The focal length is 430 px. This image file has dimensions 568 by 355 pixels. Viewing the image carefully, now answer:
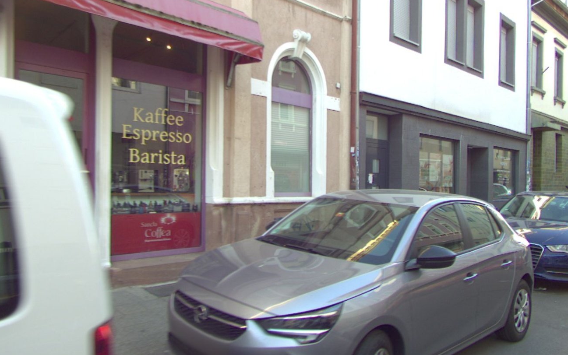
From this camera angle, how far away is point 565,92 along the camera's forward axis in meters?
19.7

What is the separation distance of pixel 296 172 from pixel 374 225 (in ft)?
13.5

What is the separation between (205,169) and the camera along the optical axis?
6.63 meters

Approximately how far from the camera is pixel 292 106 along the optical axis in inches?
322

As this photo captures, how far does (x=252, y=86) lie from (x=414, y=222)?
14.0 feet

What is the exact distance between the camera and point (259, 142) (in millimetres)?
7195

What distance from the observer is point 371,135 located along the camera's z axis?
988 centimetres

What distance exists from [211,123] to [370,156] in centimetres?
452

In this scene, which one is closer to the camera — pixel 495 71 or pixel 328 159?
pixel 328 159

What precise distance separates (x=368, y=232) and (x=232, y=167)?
2.74 meters

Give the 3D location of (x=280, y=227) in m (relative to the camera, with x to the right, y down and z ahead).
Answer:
(-0.03, 0.45, 4.10)

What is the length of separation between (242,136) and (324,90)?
2.34 m

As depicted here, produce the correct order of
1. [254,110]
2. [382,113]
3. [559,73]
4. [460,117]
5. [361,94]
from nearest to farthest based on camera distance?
[254,110] → [361,94] → [382,113] → [460,117] → [559,73]

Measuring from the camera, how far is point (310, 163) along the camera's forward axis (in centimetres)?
842

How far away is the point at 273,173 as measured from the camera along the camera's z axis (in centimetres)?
739

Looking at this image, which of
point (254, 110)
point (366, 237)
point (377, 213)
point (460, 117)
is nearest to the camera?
point (377, 213)

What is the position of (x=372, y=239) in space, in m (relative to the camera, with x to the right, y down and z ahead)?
(0.91, 0.62, 4.65)

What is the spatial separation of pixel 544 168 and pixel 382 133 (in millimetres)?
10481

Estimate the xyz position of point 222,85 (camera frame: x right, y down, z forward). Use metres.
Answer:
(-0.96, -1.36, 6.62)

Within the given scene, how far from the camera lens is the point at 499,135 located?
14.4m

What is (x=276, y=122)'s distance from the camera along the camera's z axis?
25.6 ft

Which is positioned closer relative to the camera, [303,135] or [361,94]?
[303,135]

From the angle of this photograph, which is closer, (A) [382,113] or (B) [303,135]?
(B) [303,135]
